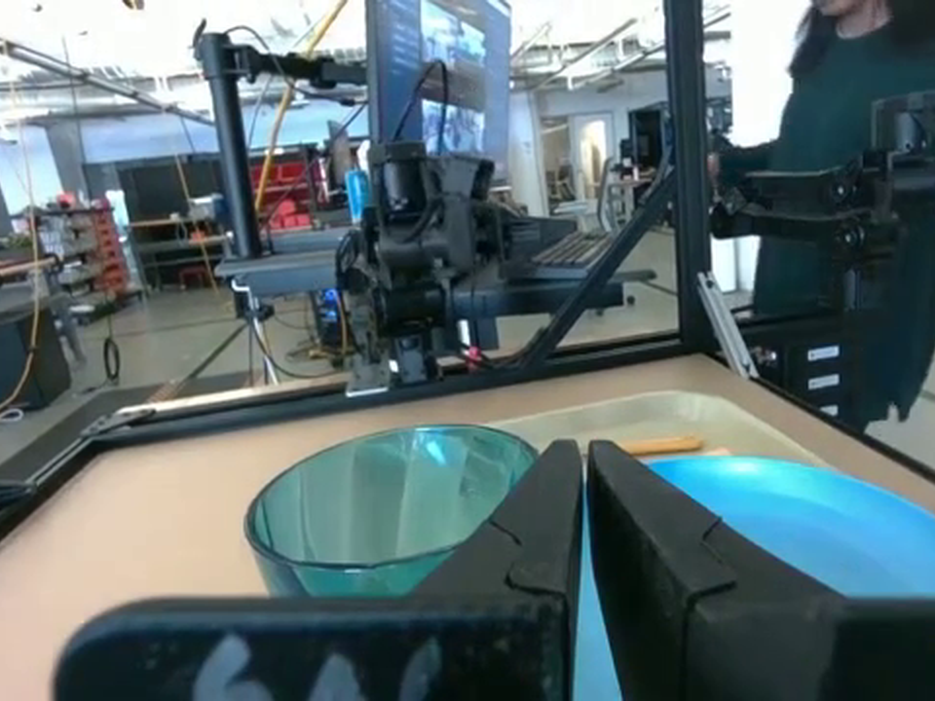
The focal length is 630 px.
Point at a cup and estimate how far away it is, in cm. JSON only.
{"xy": [394, 511], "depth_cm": 23.5}
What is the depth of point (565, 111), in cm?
503.2
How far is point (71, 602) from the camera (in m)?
0.453
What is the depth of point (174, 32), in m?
4.894
